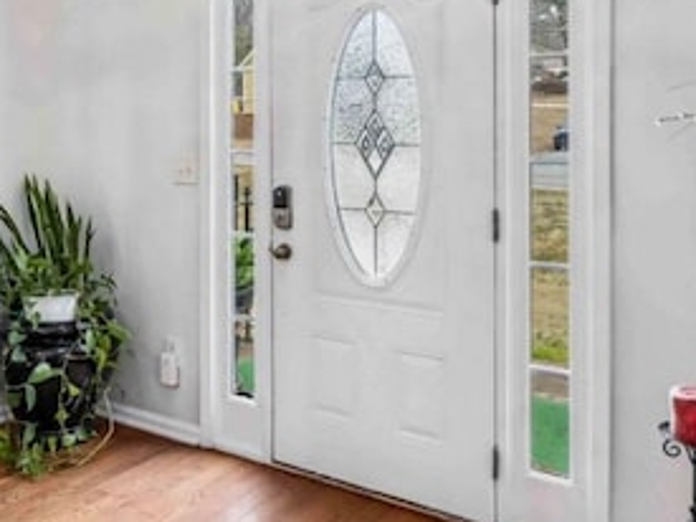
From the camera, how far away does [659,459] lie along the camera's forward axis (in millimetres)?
2446

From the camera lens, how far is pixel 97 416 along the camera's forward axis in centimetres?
354

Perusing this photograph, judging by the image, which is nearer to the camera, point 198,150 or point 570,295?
point 570,295

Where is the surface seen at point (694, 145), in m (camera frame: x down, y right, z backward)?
(-0.34, 0.97, -2.28)

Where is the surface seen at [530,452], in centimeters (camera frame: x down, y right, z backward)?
(60, 58, -269)

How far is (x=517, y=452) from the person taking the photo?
2.70 m

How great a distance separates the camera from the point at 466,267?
2692mm

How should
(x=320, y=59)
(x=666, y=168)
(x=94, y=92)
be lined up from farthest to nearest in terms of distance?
(x=94, y=92)
(x=320, y=59)
(x=666, y=168)

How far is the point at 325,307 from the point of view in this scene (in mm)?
3001

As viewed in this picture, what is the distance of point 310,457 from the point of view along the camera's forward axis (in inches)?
123

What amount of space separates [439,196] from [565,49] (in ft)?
2.06

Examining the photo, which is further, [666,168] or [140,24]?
[140,24]

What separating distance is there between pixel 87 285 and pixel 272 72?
1.22 metres

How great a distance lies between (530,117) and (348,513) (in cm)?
149

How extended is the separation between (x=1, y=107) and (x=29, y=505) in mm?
1706

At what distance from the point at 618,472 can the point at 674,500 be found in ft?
0.51

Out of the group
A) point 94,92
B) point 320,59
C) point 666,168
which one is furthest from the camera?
point 94,92

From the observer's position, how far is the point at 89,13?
3.38m

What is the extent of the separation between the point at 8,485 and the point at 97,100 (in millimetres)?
1636

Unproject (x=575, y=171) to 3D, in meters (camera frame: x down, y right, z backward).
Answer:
(-0.29, 0.70, -2.48)

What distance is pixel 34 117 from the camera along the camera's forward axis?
11.6 feet

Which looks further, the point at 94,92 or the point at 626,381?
the point at 94,92

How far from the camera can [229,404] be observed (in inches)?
130
